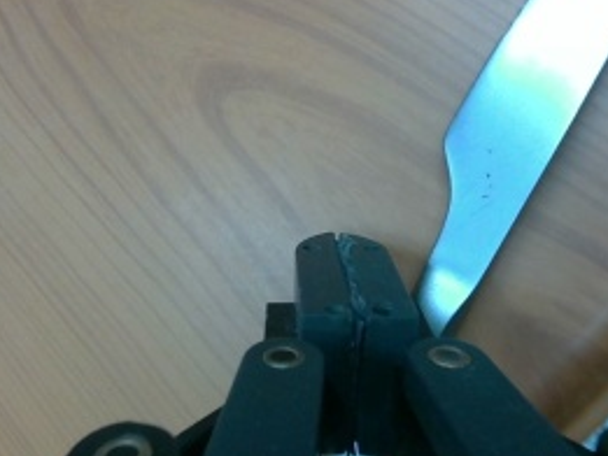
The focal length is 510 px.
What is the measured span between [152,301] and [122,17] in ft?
0.29

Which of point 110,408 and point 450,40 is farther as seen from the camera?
point 110,408

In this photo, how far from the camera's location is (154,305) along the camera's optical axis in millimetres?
133

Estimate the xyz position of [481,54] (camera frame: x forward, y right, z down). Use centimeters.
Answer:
(10.9, 3.8, -3.7)

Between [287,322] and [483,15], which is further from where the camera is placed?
[483,15]

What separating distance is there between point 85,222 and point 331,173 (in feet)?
0.26

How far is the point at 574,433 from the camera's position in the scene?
92 mm

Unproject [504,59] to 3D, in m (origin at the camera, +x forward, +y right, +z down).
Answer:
(0.105, 0.041, -0.035)

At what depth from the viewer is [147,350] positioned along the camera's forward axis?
0.13m

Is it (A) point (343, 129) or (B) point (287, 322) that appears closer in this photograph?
(B) point (287, 322)

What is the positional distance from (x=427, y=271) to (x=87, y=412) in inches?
4.01

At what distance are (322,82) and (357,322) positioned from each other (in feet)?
0.23

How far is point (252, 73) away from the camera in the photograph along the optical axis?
132mm

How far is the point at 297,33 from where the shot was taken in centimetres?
12.9

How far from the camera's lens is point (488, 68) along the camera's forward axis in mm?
107

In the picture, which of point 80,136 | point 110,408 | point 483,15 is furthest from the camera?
point 80,136

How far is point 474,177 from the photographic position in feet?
0.34

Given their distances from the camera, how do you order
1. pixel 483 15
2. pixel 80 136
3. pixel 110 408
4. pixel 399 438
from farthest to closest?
1. pixel 80 136
2. pixel 110 408
3. pixel 483 15
4. pixel 399 438

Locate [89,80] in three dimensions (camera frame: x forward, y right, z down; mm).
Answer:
(157, -66, -46)

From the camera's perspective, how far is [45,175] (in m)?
0.16

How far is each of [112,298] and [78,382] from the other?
2.6 centimetres

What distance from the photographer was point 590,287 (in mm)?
93

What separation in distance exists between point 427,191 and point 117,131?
0.09 m
